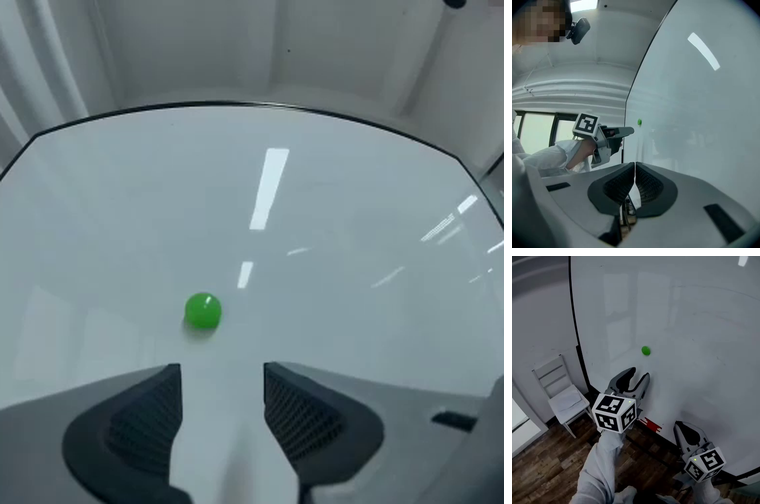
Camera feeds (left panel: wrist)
Question: Does the magnet seen at (203,314) surpass 1 centimeter in width?
Options: No | Yes
Answer: Yes

